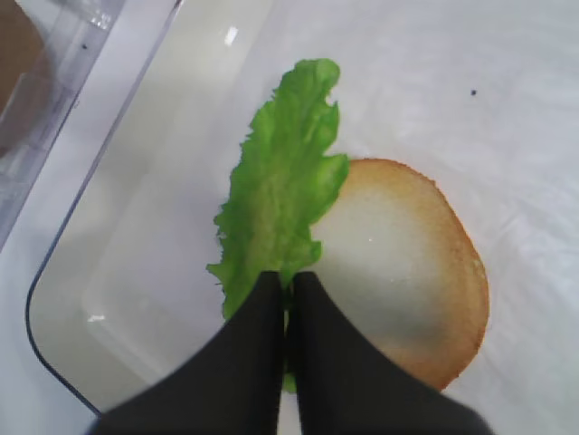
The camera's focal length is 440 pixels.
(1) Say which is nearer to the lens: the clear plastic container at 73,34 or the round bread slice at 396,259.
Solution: round bread slice
